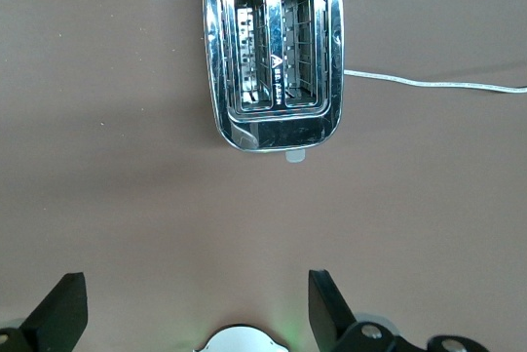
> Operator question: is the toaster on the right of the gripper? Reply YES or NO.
YES
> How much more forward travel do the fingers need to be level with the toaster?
27.8cm
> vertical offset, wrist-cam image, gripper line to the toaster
14.5cm up
